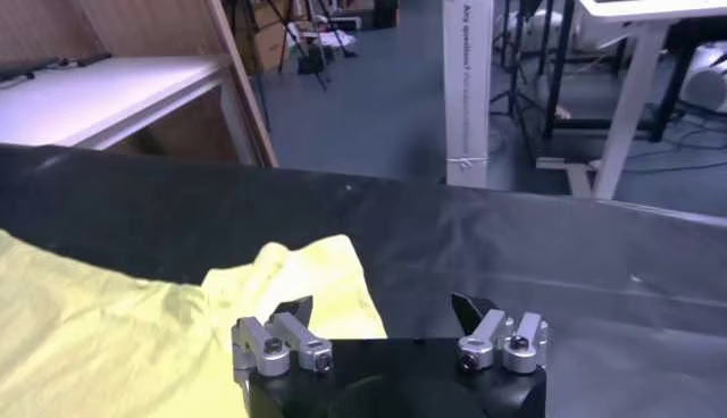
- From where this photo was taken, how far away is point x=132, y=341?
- 30.5cm
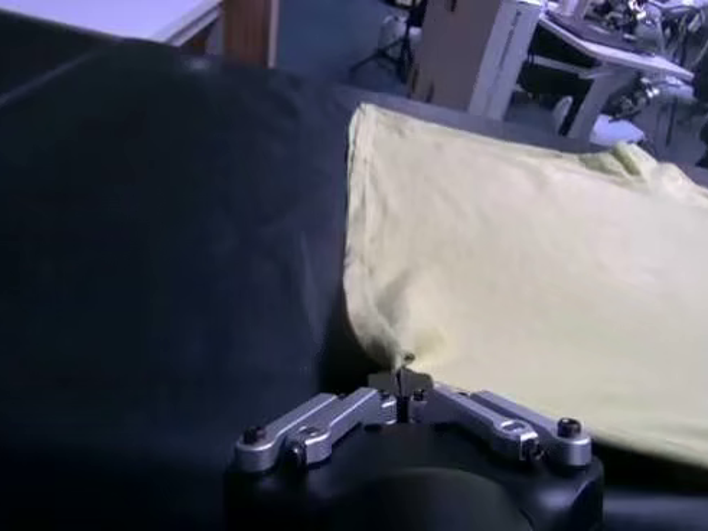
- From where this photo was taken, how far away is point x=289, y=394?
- 26.6cm
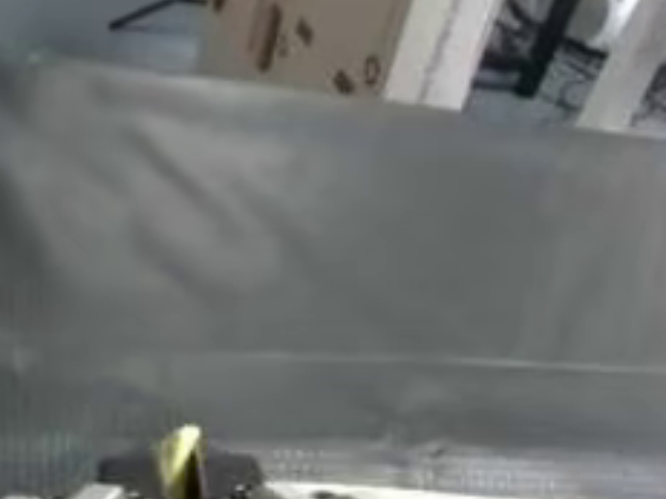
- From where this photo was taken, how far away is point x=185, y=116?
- 35.5cm
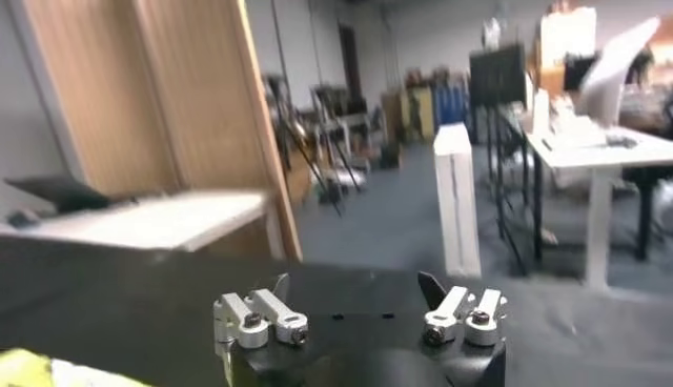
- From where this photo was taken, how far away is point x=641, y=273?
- 178.4cm
